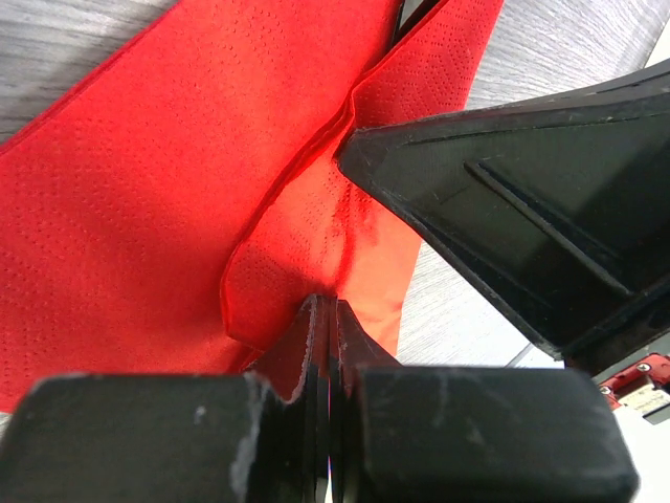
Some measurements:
Prompt: If you stretched a string from the paper napkin @ (136,210) straight to the spot at (266,135), how long would it be in cm? Reply in plain English.
Response: 3.6 cm or so.

Prompt: If you stretched a string from the spot at (87,180) straight to the spot at (314,170), how long would it be in cm? Reply in plain English.
Response: 5.8 cm or so.

Prompt: If you stretched a string from the spot at (640,280) straight to the spot at (451,30), how long would it be in cm? Reply in plain English.
Response: 8.7 cm or so.

Prompt: If you stretched a string from the spot at (76,201) straight to the spot at (403,346), how long would it be in cm? Reply in plain English.
Response: 20.2 cm or so.

Prompt: Along the viewing direction, how far away is the spot at (314,170) in cm? Reply in plain English.
Response: 11.7 cm from the camera.

Prompt: What's the distance from my viewpoint to the paper napkin @ (136,210) in cm? Reply in plain English.
Response: Maybe 8.7 cm.

Prompt: Need the closer of the spot at (87,180) and the spot at (451,30) to the camera. Reply in plain English.
Response: The spot at (87,180) is closer.

